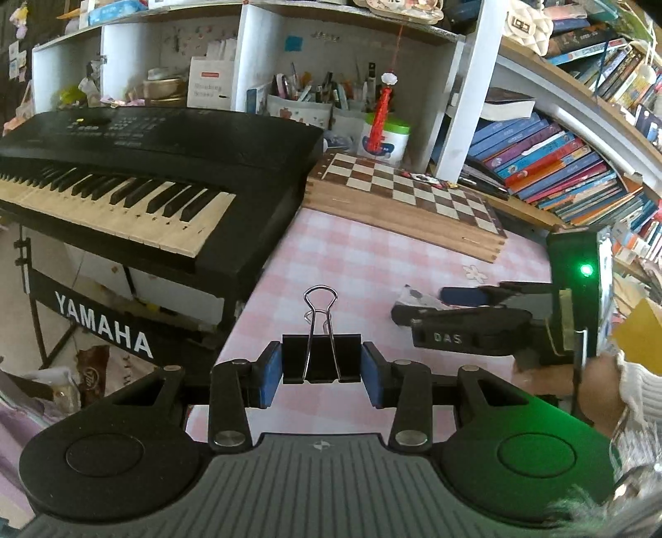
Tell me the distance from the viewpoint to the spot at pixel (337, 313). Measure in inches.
11.3
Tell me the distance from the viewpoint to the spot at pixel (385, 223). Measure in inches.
15.9
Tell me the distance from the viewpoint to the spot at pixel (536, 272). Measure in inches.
16.4
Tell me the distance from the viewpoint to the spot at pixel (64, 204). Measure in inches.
12.7
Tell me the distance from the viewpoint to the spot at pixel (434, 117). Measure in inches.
19.6
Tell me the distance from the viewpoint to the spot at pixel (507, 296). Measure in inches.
9.3
